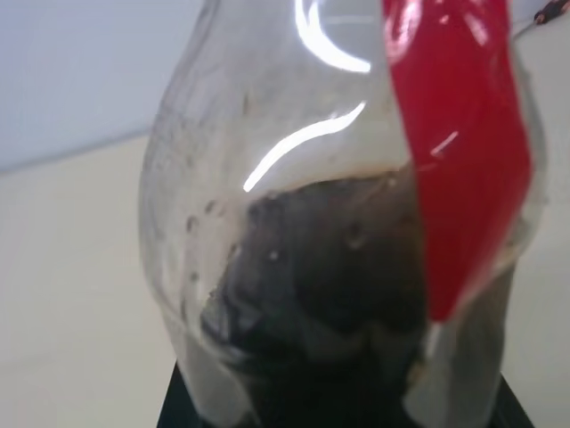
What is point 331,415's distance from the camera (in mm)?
90

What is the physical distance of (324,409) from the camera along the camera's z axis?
0.091 m

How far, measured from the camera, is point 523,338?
0.182 m

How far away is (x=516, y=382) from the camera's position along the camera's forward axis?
16.5cm

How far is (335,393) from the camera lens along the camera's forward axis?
94mm

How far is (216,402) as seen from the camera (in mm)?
74

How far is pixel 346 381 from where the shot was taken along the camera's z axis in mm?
63

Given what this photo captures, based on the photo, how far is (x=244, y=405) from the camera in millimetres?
77
